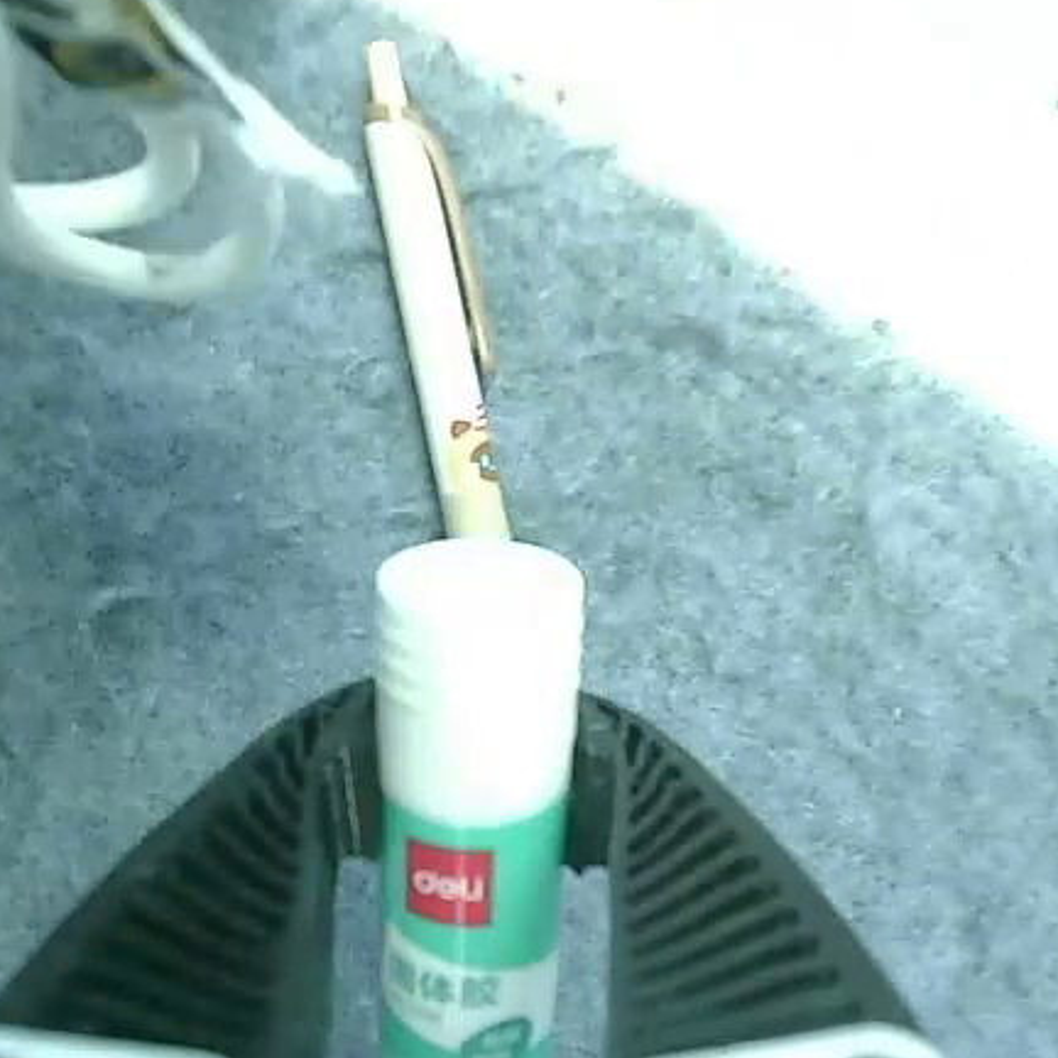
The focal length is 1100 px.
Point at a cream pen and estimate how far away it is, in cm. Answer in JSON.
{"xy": [439, 319], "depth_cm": 18.9}
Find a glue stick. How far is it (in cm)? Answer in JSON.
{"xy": [478, 618], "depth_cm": 11.1}
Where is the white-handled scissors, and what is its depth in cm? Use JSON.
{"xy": [62, 131], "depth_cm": 19.9}
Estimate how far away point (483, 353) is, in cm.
19.4
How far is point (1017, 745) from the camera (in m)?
0.196
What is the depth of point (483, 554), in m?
0.123
